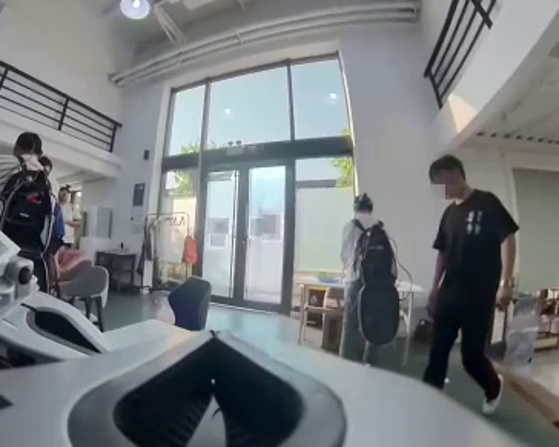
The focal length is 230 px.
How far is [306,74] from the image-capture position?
3827mm

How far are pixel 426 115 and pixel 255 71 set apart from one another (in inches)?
120.73

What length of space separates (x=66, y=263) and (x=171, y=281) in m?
2.137

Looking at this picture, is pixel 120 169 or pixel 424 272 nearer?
pixel 424 272

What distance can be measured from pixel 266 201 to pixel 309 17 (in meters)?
3.249

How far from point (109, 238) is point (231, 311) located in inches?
117.81

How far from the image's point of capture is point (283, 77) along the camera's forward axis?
12.836 ft

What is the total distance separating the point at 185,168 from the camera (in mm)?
4110

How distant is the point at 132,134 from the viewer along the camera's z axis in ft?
13.432

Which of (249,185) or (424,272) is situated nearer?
(424,272)

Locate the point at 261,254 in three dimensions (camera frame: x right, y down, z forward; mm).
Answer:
(-273, 494, 3715)

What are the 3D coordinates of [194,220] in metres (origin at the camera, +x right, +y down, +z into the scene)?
(-1.510, -0.050, 3.936)

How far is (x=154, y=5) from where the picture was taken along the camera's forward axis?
2.736 metres

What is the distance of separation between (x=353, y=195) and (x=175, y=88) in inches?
169.39

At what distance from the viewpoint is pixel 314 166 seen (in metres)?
3.655

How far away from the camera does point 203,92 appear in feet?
13.906

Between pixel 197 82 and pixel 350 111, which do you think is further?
pixel 197 82

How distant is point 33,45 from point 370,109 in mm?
5863

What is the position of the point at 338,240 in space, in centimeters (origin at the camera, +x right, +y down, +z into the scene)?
(87.7, 24.9, 350.6)

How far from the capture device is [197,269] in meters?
3.902

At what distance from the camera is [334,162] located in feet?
11.805
